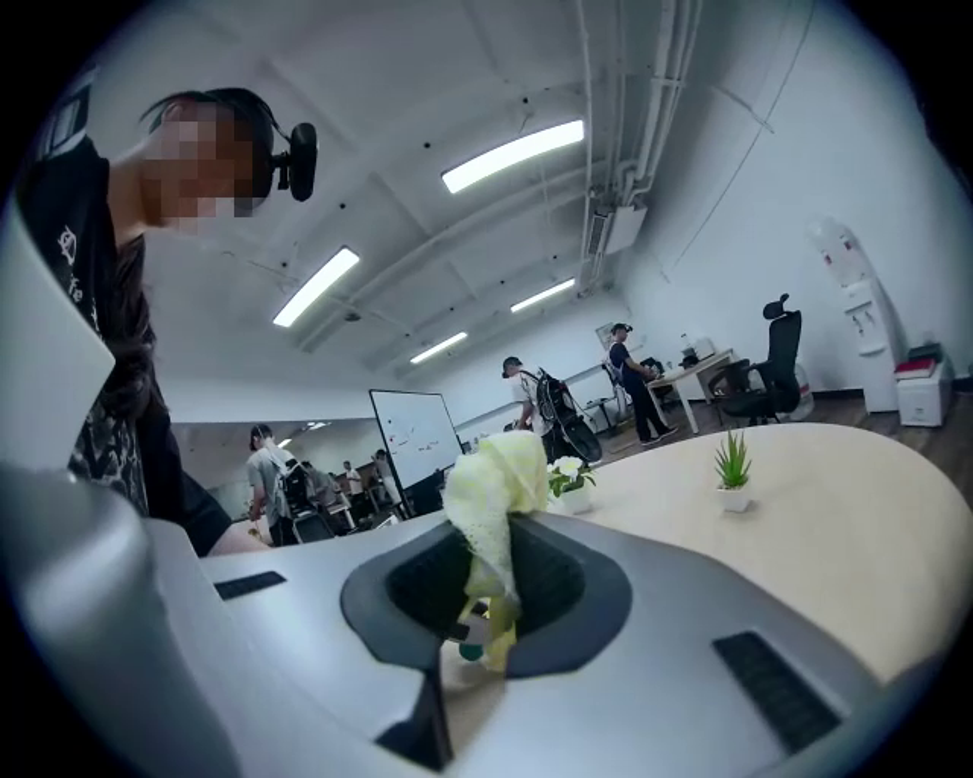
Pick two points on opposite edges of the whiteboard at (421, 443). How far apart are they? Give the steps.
Physical size: about 91.0 cm
Edges: (404, 392), (431, 473)
Size in pixels = sqrt((431 - 404)^2 + (473 - 392)^2) = 85 px
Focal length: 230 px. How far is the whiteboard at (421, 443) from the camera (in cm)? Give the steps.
Distance = focal length * physical size / size in pixels = 230 * 91.0 / 85 = 246.2 cm
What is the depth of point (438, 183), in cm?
204.1
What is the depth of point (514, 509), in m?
0.098
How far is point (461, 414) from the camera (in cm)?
543.0
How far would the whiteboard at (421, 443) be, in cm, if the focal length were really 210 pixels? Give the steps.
Distance = focal length * physical size / size in pixels = 210 * 91.0 / 85 = 224.8 cm
